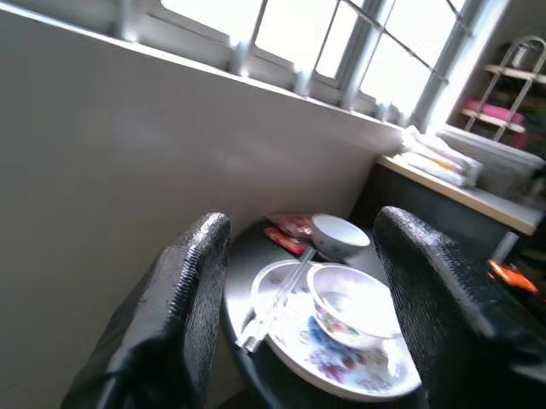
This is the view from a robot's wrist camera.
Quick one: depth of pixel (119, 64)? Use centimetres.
37.5
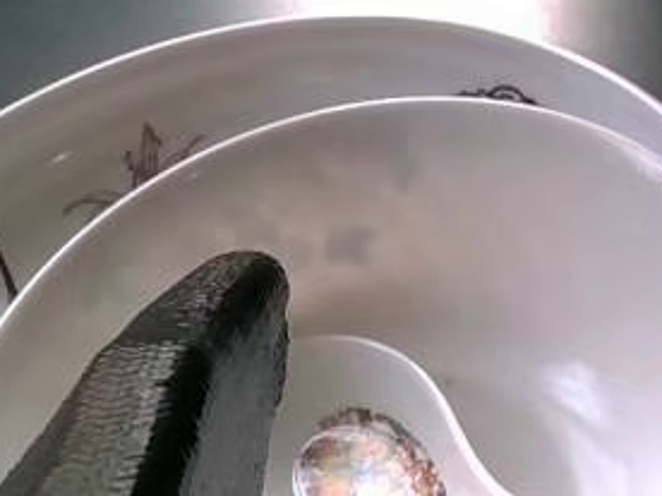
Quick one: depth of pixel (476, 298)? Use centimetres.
19.6
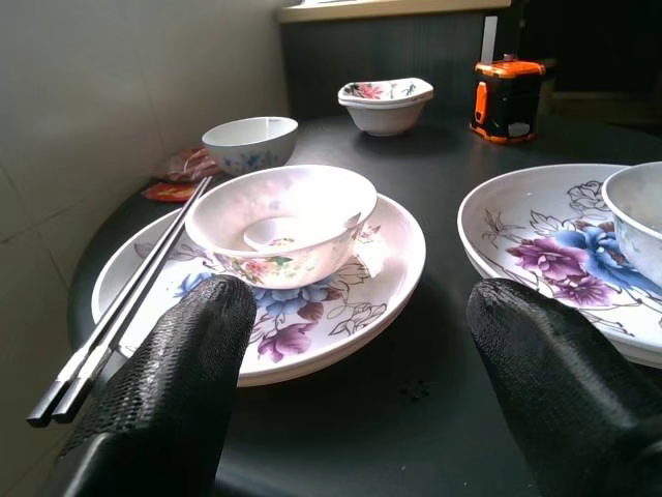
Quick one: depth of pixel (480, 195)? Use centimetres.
33.0
